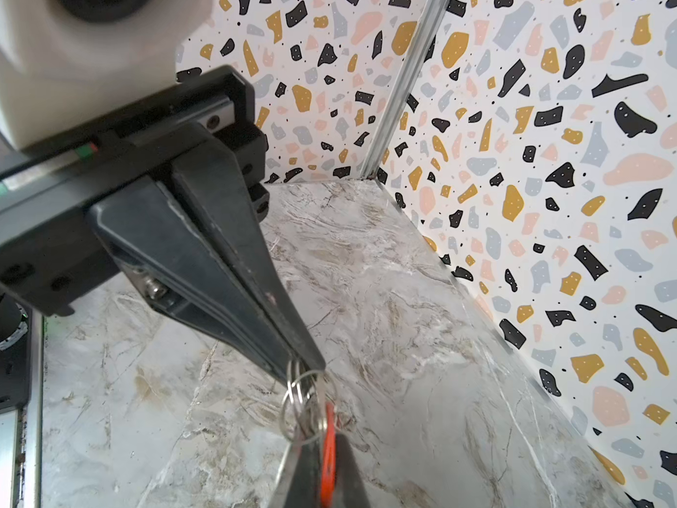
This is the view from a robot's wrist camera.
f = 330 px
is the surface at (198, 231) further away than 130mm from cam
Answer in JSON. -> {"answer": false}
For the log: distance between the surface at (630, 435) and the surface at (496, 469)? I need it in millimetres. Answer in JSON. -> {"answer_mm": 244}
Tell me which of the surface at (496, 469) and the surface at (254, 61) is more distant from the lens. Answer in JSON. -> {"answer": "surface at (254, 61)"}
